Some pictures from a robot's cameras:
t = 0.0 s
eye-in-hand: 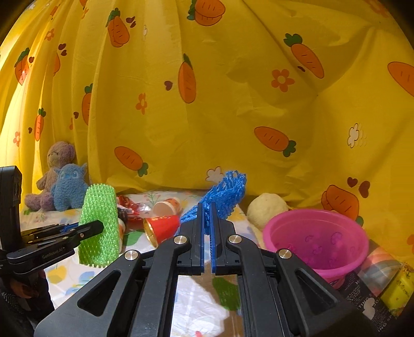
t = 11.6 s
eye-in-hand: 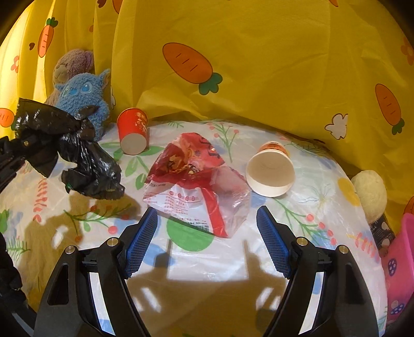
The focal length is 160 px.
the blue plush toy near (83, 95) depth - 27 cm.
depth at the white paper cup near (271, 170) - 21 cm.
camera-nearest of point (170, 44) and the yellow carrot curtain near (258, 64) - The yellow carrot curtain near (258, 64).
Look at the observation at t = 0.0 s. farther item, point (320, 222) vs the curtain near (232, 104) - The curtain near (232, 104).
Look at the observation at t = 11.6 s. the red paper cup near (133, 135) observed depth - 26 cm.
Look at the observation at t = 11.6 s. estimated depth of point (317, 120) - 25 cm.
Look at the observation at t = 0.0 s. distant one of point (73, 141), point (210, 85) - Point (73, 141).
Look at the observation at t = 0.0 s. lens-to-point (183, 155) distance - 51 cm.
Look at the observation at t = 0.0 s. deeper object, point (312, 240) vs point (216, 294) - Point (312, 240).
